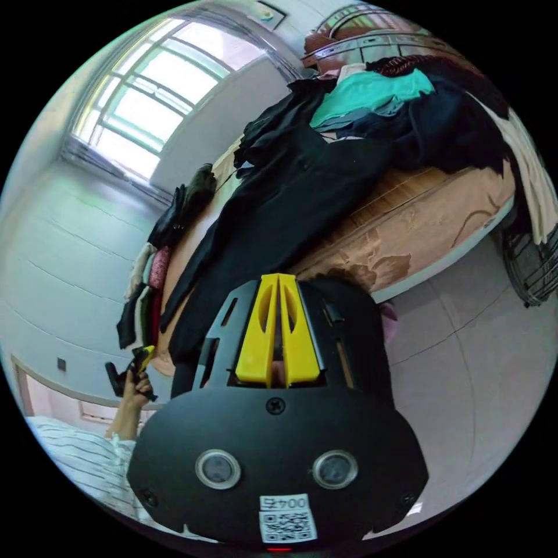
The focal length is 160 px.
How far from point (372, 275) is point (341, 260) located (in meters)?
0.073

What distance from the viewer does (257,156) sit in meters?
0.507

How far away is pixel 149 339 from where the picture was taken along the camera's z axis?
2.439 ft

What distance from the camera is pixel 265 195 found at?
42.2 centimetres

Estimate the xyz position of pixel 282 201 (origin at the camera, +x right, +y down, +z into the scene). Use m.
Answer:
(0.007, -0.198, 0.367)

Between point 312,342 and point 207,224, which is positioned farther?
point 207,224

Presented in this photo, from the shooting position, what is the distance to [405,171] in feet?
0.650

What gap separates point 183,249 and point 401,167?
1.048 meters

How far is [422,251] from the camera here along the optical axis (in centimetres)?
22.8

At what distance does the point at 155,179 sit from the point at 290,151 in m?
2.739

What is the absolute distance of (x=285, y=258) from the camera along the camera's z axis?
29.6cm

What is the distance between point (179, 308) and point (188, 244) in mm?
411

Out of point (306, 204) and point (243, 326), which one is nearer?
point (243, 326)

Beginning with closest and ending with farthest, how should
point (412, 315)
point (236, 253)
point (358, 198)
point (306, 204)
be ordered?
1. point (358, 198)
2. point (306, 204)
3. point (236, 253)
4. point (412, 315)

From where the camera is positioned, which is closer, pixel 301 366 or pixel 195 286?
pixel 301 366

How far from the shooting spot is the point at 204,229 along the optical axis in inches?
28.48

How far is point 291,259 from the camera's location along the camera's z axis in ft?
0.951

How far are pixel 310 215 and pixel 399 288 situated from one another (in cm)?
26.9

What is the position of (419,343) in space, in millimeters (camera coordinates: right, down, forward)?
(612, 262, 519)

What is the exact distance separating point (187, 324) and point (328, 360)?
0.557 meters

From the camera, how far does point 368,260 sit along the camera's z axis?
0.255m

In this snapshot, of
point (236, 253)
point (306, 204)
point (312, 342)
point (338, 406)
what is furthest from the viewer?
point (236, 253)

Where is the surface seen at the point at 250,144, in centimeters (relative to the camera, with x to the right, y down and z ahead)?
(-13.7, -64.9, 58.9)
